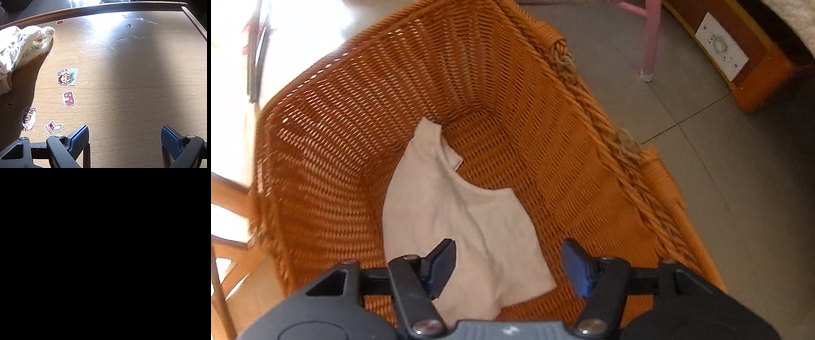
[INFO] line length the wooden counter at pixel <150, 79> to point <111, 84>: 0.049 m
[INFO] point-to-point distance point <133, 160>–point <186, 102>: 0.093 m
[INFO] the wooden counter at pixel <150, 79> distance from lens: 0.201 m
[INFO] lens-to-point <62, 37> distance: 0.276 m
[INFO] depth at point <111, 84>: 0.203 m
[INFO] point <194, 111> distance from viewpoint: 0.167 m
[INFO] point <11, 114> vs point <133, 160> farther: Point <11, 114>
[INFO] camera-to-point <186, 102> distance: 0.176 m
